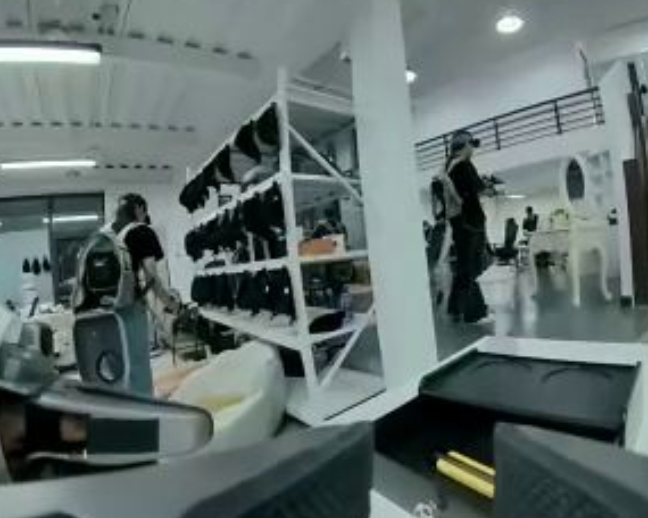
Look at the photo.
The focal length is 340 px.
Which is nearest the camera out of the spot at pixel [460, 330] and the spot at pixel [353, 385]? Reply in plain English.
=> Looks like the spot at pixel [353, 385].
which one is more distant the spot at pixel [526, 42] or the spot at pixel [155, 112]
Reply in plain English.
=> The spot at pixel [526, 42] is more distant.
Estimate depth: the spot at pixel [237, 153]. Reply in plain English.
=> 2.39 m from the camera.
